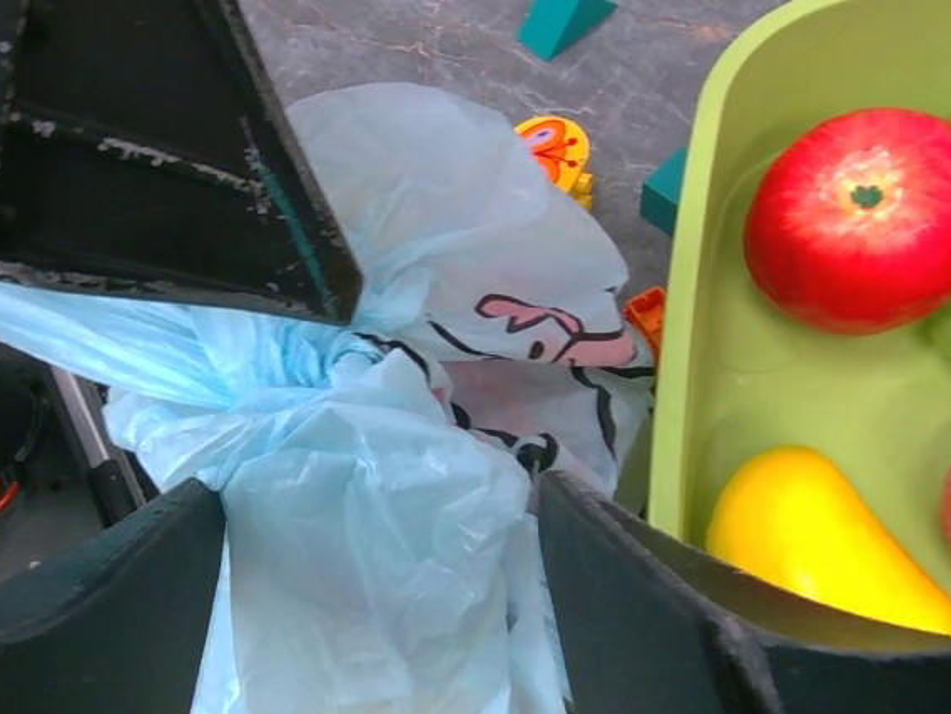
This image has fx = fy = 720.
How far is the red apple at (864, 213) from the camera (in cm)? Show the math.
Actual size ≈ 7.2 cm
Edge pixels: (795, 144), (949, 298)
Size in the image = sqrt((949 - 795)^2 + (298 - 144)^2) = 218 px
Distance from the camera = focal length * actual size / size in the image = 720 * 7.2 / 218 = 23.8 cm
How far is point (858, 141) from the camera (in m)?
0.237
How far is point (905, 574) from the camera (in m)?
0.218
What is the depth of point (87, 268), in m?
0.121
